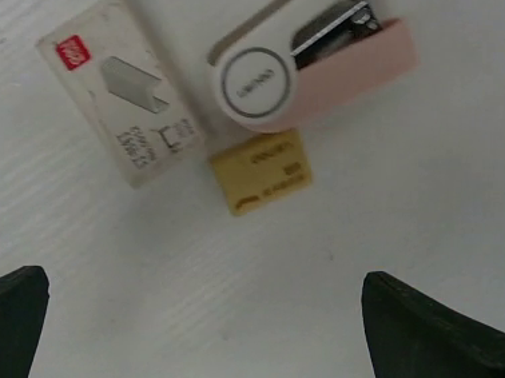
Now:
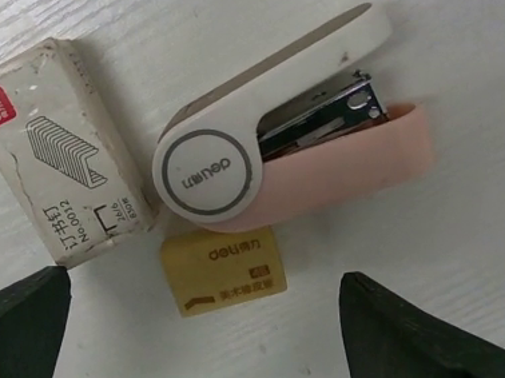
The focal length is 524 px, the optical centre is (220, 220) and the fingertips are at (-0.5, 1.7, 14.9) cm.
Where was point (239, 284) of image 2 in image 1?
[277, 181]
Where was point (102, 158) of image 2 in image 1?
[164, 86]
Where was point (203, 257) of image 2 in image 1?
[247, 162]
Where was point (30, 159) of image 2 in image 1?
[104, 94]
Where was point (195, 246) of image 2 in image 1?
[240, 154]
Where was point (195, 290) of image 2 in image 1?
[243, 192]
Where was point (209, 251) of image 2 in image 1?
[251, 157]
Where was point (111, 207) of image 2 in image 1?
[173, 127]
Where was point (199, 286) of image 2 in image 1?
[246, 188]
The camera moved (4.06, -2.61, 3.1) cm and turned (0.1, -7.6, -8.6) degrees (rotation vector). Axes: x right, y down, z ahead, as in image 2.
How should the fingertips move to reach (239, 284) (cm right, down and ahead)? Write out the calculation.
In image 1: (277, 181)
Lens distortion: small
Corrected for the turn = (277, 181) rotated by (-0.1, 7.6, 8.6) degrees = (354, 195)
Parallax in x = 354 − 239 = 115 px
Pixels from centre = 354 − 220 = 134 px
Depth = (focal length × move right − pixels from centre × move ahead) / parallax = (524 × 4.06 − 134 × 3.1) / 115 = (2127.44 − 415.4) / 115 = 1712.04 / 115 = 14.9 cm
Right of the camera = (x − centre x) × depth / focal length = (239 − 220) × 14.9 / 524 = 0.5 cm
Down from the camera = (y − centre y) × depth / focal length = (284 − 220) × 14.9 / 524 = 1.8 cm
From the fingertips = (right, down, depth) − fingertips = (0.5, 1.8, 14.9) − (-0.5, 1.7, 14.9) = (1.0, 0.1, 0.0) cm
Between the fingers? yes
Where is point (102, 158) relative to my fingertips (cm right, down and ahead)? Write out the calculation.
In image 1: (164, 86)
Lens distortion: small
Corrected for the turn = (164, 86) rotated by (-0.1, 7.6, 8.6) degrees = (254, 86)
Parallax in x = 254 − 102 = 152 px
Pixels from centre = 254 − 220 = 34 px
Depth = (focal length × move right − pixels from centre × move ahead) / parallax = (524 × 4.06 − 34 × 3.1) / 152 = (2127.44 − 105.4) / 152 = 2022.04 / 152 = 13.3 cm
Right of the camera = (x − centre x) × depth / focal length = (102 − 220) × 13.3 / 524 = -3.0 cm
Down from the camera = (y − centre y) × depth / focal length = (158 − 220) × 13.3 / 524 = -1.6 cm
From the fingertips = (right, down, depth) − fingertips = (-3.0, -1.6, 13.3) − (-0.5, 1.7, 14.9) = (-2.5, -3.3, -1.6) cm
Between the fingers? no
